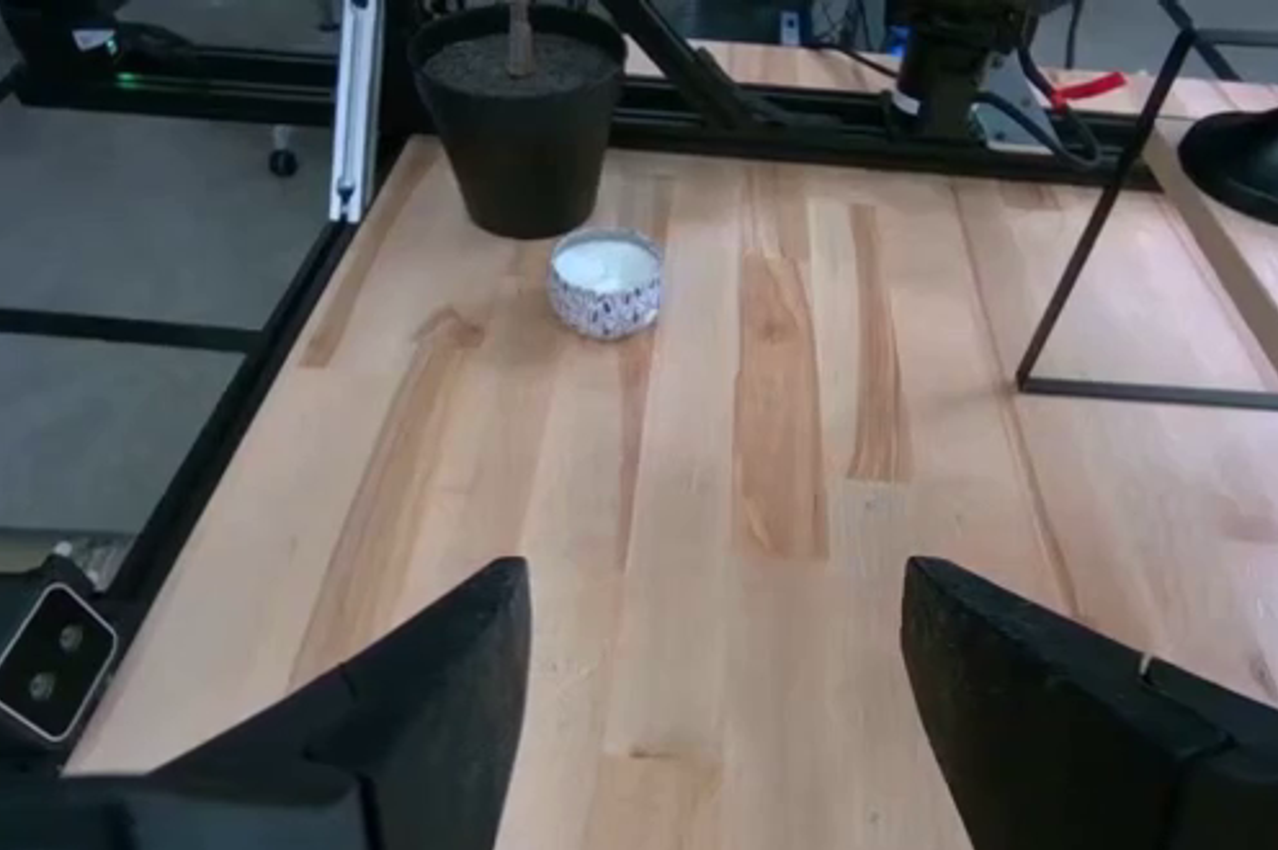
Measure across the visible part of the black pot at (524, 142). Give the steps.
Actual size ≈ 9.5 cm
Opposite edges: (434, 122), (609, 122)
Apparent size = 609 - 434 = 175 px
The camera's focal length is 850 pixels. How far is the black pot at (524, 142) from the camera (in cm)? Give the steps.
Distance = focal length × actual size / apparent size = 850 × 9.5 / 175 = 46.1 cm
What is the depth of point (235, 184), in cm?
202.6
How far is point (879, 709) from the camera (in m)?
0.318
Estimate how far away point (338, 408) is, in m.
0.409
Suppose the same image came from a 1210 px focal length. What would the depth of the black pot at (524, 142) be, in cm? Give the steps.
Distance = focal length × actual size / apparent size = 1210 × 9.5 / 175 = 65.7 cm
